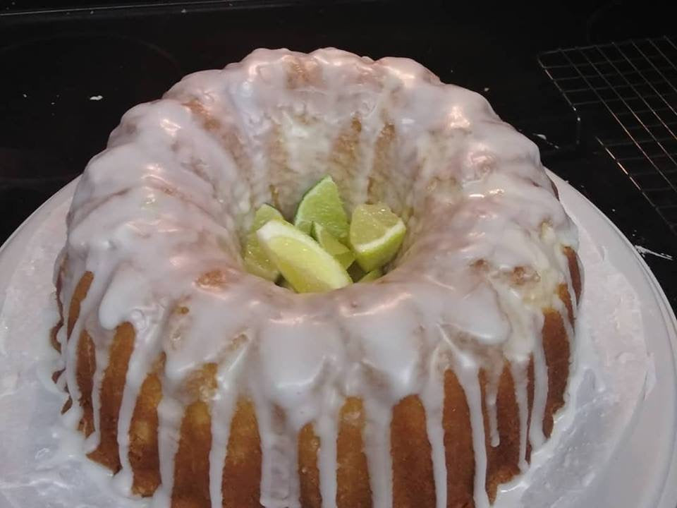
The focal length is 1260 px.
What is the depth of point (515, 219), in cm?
56.3
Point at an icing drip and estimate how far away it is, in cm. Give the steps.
Pixel: (521, 408)
Opposite edges: (520, 363), (524, 470)
Size in the image = √((524 - 520)² + (470 - 363)²) = 107 px
Actual size ≈ 4.7 cm
Depth = focal length · actual size / size in the image = 1260 · 4.7 / 107 = 55.3 cm
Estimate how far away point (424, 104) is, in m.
0.617
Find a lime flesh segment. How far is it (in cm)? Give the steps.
Pixel: (301, 259)
Opposite edges: (261, 228), (341, 287)
Size in the image = √((341 - 261)² + (287 - 228)²) = 99 px
Actual size ≈ 4.6 cm
Depth = focal length · actual size / size in the image = 1260 · 4.6 / 99 = 58.5 cm
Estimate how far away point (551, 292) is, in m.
0.559
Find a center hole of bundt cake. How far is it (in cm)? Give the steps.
Pixel: (321, 234)
Opposite edges: (244, 241), (405, 227)
Size in the image = √((405 - 244)² + (241 - 227)²) = 162 px
Actual size ≈ 7.8 cm
Depth = focal length · actual size / size in the image = 1260 · 7.8 / 162 = 60.7 cm
